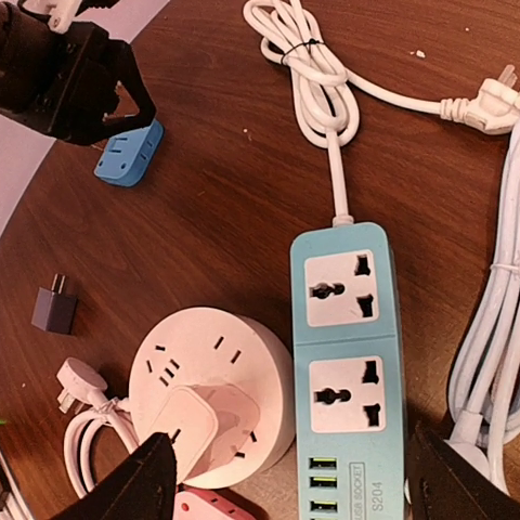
Q1. Which side should I shove the teal strip @ <352, 359> from, right or left, so it slides out of the frame across the closer side edge?
A1. left

Q2. If the image were rotated by two quarter turns, would the small dark charger @ <53, 309> sit on the right or left?
A2. right

Q3. Sweeping the gripper from the image's left edge toward its right edge, which object does it meet first, the teal strip @ <352, 359> or the small dark charger @ <53, 309>?
A3. the small dark charger

